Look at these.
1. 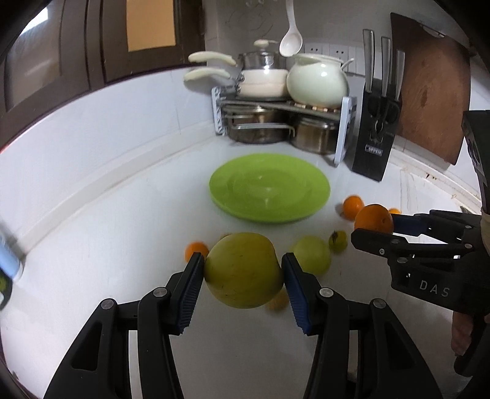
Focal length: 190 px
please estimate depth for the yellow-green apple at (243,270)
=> 9.4 cm
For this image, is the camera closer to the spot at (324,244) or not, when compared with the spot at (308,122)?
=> yes
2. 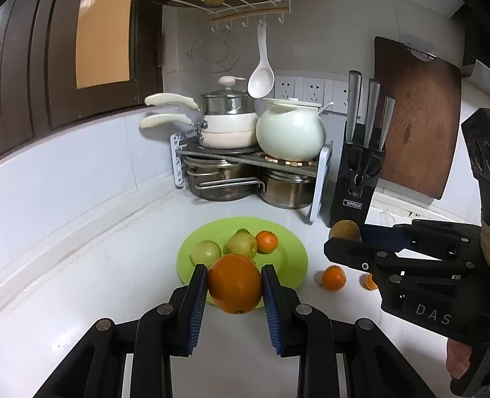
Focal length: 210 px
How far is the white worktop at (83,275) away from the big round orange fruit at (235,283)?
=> 36.8 cm
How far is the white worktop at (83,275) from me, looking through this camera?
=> 28.9 cm
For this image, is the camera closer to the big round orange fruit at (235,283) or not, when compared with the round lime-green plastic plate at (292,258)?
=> yes
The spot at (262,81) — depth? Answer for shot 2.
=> 46.1 cm
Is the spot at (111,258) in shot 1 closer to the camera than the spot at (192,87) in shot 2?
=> yes
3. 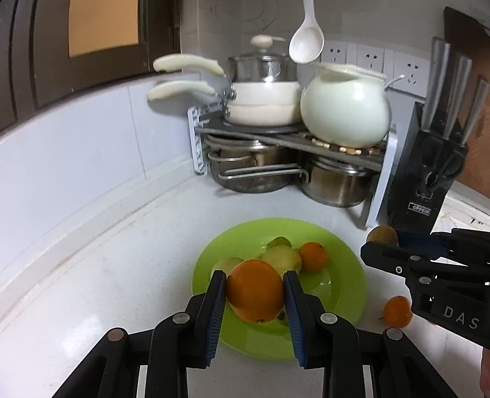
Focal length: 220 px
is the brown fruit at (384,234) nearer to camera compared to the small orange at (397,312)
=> yes
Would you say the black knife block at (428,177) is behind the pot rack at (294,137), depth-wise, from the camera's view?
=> no
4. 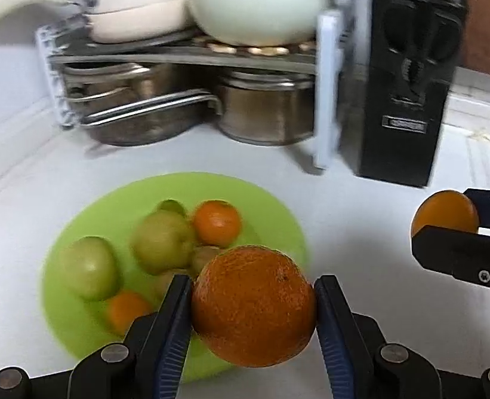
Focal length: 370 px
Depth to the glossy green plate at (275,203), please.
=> 32.8 cm
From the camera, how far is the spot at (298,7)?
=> 30.2 cm
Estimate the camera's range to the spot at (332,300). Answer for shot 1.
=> 6.6 cm
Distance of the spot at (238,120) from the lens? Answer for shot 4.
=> 43.5 cm
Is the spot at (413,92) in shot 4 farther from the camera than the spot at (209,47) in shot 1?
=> no
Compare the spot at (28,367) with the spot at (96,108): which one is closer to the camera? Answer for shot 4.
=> the spot at (28,367)
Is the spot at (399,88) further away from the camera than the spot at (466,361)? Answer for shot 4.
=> yes
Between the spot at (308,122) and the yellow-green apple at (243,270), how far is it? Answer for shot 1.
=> 43.9 cm
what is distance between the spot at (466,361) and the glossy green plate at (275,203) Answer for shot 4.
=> 20.9 cm
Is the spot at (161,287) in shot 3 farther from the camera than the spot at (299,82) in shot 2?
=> no
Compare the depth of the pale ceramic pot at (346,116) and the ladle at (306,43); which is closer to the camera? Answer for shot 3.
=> the pale ceramic pot
